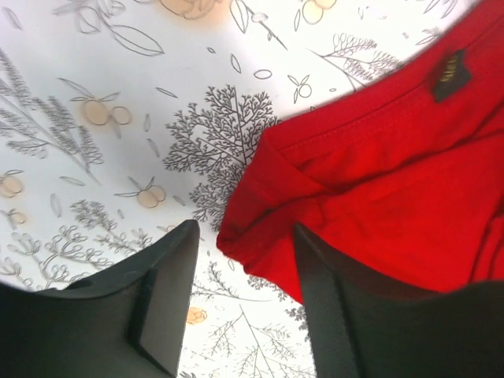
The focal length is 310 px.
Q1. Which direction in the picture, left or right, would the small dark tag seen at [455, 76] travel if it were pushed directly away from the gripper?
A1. right

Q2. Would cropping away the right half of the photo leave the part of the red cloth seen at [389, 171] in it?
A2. no

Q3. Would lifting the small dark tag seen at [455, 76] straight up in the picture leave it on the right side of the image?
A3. yes

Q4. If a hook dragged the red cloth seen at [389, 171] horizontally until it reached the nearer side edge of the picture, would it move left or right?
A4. right

